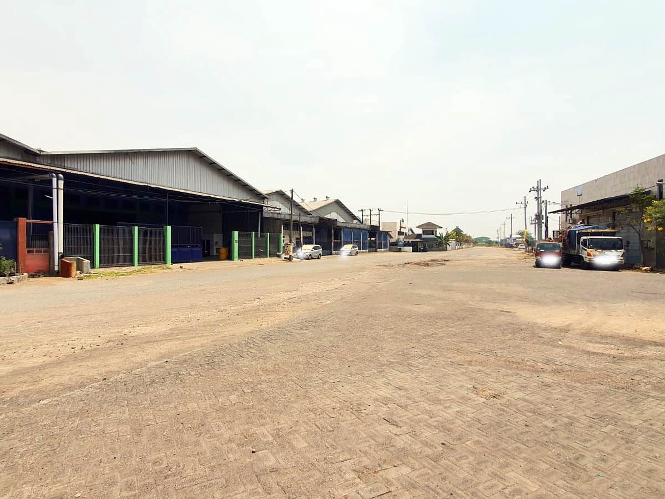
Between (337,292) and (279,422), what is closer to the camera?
(279,422)

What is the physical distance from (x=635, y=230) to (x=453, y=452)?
91.3ft

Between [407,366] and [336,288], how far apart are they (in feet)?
29.4

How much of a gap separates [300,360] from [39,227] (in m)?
19.6

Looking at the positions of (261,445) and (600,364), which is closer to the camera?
(261,445)

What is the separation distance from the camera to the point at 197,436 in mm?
3199

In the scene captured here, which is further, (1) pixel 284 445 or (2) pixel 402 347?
(2) pixel 402 347

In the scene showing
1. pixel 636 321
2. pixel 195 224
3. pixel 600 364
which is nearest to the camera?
pixel 600 364

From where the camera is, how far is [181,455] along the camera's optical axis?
2.90 metres

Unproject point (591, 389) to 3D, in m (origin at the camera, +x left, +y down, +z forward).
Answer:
(-2.73, 1.49, 4.49)

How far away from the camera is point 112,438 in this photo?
3.15 metres

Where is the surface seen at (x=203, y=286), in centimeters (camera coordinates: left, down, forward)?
(475, 134, 1447)

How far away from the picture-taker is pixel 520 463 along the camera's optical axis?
2940 millimetres

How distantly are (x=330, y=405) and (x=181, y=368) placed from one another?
2160 millimetres

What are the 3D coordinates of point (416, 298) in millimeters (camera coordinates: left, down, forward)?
(-2269, 1355, 11378)

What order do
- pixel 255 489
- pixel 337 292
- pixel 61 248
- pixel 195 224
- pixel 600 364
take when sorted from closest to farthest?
pixel 255 489 < pixel 600 364 < pixel 337 292 < pixel 61 248 < pixel 195 224

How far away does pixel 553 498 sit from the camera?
8.37 feet

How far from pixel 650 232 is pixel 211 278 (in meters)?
24.3

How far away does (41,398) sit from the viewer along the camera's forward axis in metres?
3.96

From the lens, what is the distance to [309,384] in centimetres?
445

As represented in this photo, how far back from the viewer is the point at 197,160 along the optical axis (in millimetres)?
31186

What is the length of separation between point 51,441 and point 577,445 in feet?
13.4

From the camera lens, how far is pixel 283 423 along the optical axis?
3455mm
